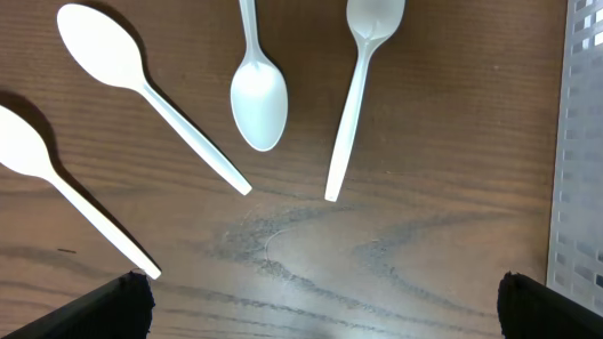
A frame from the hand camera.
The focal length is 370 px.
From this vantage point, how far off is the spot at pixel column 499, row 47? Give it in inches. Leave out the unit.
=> 9.4
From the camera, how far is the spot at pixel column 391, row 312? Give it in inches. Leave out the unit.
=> 10.2
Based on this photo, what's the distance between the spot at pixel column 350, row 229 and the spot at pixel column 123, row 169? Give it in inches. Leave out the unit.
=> 6.4
